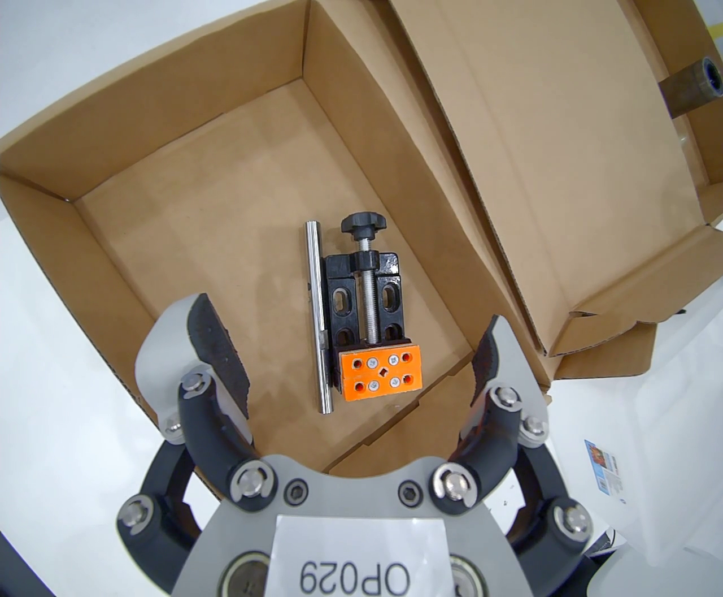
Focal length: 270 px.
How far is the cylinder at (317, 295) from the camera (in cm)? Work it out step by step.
True span ≈ 15.0 cm
Opposite edges: (311, 220), (327, 413)
Span in the image = √((327 - 311)² + (413 - 220)²) = 194 px
Depth = focal length · true span / span in the image = 270 · 15.0 / 194 = 20.9 cm
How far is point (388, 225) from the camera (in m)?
0.23
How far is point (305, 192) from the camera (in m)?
0.22
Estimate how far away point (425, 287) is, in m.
0.24
